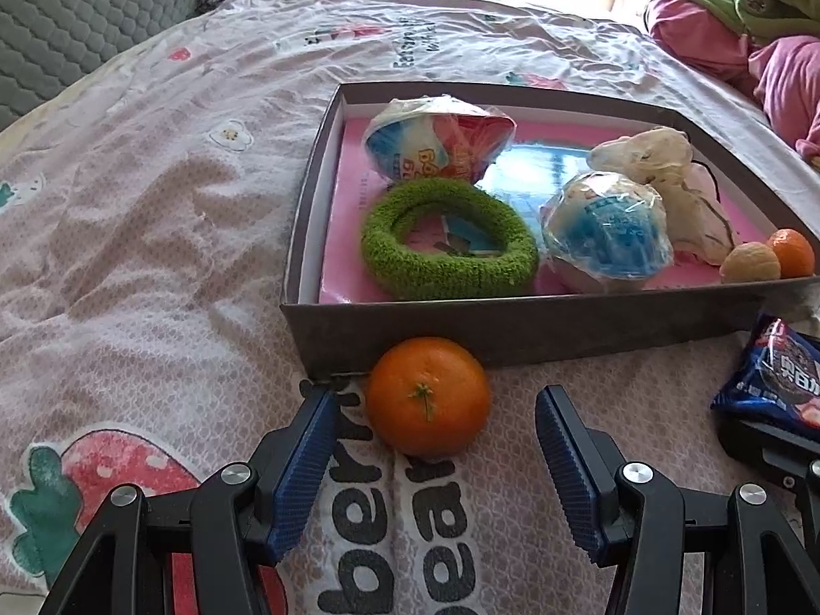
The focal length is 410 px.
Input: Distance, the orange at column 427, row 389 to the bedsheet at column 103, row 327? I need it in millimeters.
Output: approximately 152 mm
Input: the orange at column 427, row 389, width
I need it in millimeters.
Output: approximately 37 mm
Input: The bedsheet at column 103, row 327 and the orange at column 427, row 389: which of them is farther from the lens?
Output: the bedsheet
